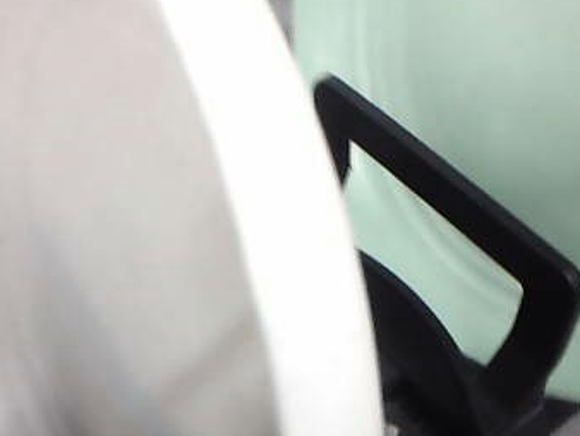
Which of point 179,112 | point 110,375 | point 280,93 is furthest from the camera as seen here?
point 110,375

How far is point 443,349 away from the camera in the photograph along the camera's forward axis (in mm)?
238

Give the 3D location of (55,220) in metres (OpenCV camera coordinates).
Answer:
(-0.058, 0.001, 0.199)

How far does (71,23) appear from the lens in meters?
0.16

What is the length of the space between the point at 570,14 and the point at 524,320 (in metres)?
0.09

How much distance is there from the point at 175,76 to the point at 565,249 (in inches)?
5.91

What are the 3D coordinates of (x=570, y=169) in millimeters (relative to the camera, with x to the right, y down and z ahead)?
(88, -15, 239)

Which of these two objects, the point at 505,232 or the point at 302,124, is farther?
the point at 505,232

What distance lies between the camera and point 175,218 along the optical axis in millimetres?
154

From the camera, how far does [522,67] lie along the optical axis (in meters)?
0.25

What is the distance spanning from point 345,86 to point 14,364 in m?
0.13

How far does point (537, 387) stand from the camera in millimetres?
220

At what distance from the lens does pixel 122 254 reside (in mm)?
176

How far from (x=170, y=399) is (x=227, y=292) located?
37 mm

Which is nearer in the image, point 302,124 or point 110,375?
point 302,124

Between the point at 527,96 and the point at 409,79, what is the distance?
4.7 centimetres

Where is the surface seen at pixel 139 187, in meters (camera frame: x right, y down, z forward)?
(-0.030, -0.006, 0.162)

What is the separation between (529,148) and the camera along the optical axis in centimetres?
25.1

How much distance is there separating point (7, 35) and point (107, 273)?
0.06 m

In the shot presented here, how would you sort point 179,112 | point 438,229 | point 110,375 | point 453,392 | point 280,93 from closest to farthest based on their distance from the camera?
point 280,93 → point 179,112 → point 110,375 → point 453,392 → point 438,229

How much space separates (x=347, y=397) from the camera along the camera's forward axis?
77 millimetres

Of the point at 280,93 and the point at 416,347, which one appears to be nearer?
the point at 280,93

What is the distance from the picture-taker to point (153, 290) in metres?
0.17
